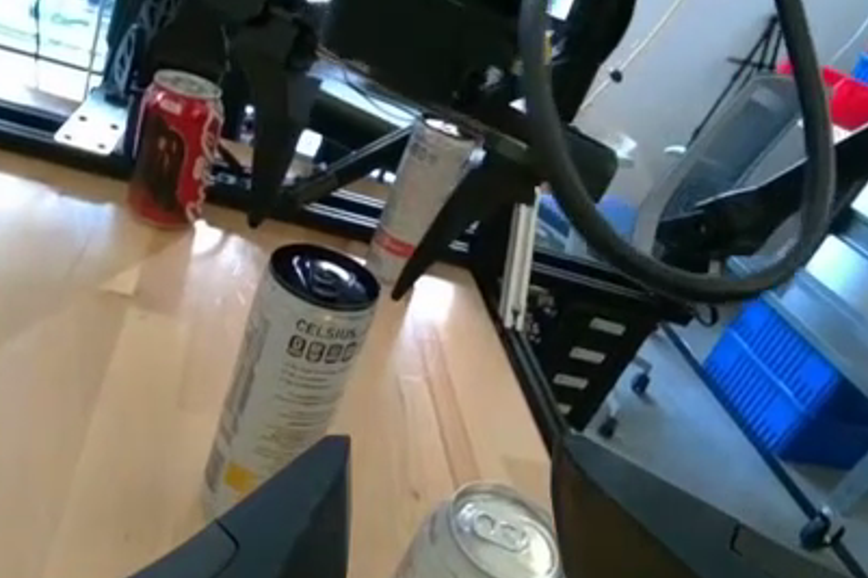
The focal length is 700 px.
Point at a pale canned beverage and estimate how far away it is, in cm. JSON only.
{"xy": [438, 150], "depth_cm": 60.9}
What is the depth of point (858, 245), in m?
2.439
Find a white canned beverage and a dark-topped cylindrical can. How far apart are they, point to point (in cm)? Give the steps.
White canned beverage: pixel (319, 291), depth ≈ 30.8 cm
Dark-topped cylindrical can: pixel (178, 120), depth ≈ 56.4 cm
Offset across the image ≈ 20.9 cm
Depth offset = 56.4 - 30.8 = 25.6 cm
Total distance = √(offset across the image² + depth offset²) = √(20.9² + 25.6²) = 33.0 cm
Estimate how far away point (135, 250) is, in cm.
57.9
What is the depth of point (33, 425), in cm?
39.7
